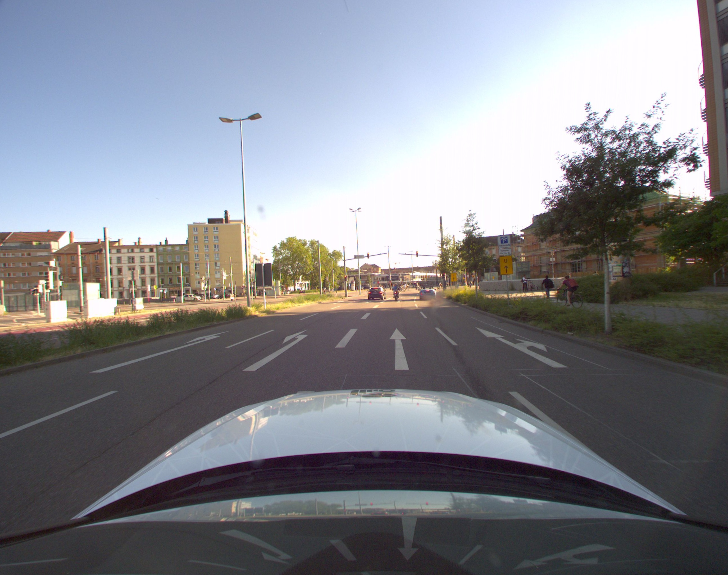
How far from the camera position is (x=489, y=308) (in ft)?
46.0

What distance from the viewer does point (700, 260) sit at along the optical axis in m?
22.9

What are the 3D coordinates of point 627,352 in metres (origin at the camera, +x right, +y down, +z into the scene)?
(5.14, 1.31, 5.43)

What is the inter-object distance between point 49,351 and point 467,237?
1921cm

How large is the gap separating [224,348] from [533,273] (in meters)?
57.2

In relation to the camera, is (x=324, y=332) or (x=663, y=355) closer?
(x=663, y=355)

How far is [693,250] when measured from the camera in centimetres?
2094

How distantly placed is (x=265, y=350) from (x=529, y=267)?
48.4 metres

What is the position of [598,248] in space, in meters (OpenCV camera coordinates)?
(5.90, -0.94, 7.00)

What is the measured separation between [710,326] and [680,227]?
2571 centimetres

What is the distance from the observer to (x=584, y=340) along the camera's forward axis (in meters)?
6.63

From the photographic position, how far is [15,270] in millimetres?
77240

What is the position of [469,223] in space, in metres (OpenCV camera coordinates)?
(6.81, -4.16, 18.53)

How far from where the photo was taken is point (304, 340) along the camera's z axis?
8.07m

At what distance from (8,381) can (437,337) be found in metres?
9.08

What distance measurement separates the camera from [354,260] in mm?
38666

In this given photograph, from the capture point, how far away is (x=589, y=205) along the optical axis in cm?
696

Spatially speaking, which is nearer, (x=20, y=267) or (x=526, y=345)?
(x=526, y=345)

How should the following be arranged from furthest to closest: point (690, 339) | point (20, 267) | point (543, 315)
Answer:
point (20, 267), point (543, 315), point (690, 339)

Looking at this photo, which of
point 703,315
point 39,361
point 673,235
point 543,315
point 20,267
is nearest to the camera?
point 703,315

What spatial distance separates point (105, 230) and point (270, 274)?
15.7 m

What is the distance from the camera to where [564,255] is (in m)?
7.76
